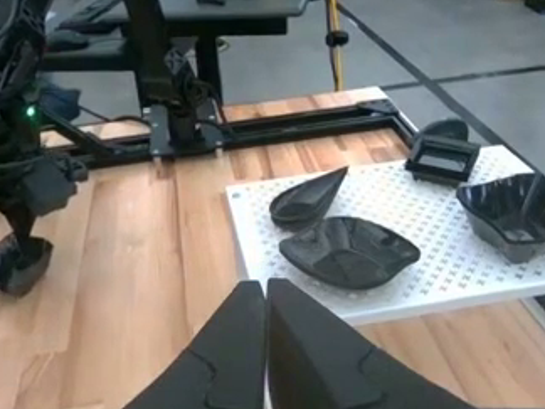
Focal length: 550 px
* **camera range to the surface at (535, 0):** 4112 millimeters.
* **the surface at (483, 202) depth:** 492 millimeters.
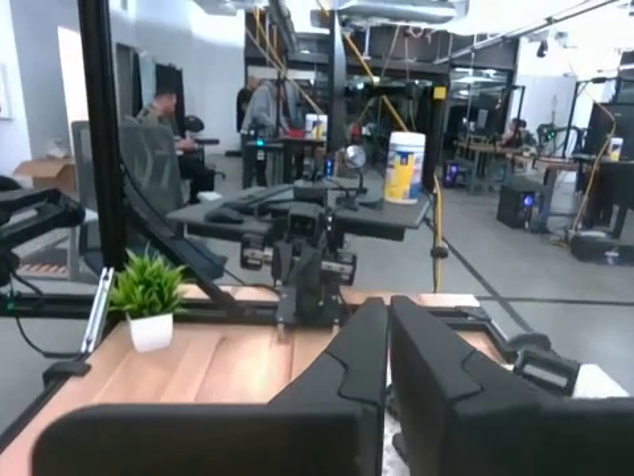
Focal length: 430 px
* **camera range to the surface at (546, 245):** 4335 millimeters.
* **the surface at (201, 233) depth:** 1277 millimeters.
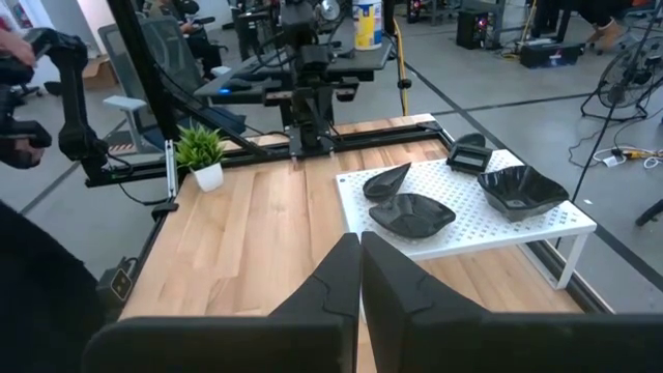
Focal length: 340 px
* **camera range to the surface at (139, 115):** 1805 millimeters.
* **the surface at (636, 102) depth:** 2651 millimeters.
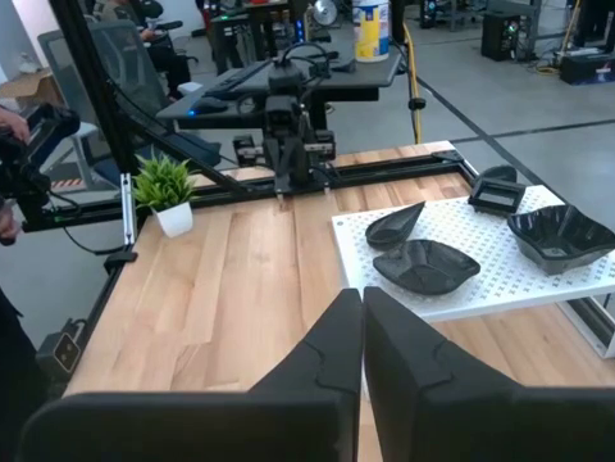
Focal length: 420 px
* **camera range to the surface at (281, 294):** 672 millimeters.
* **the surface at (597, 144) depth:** 2743 millimeters.
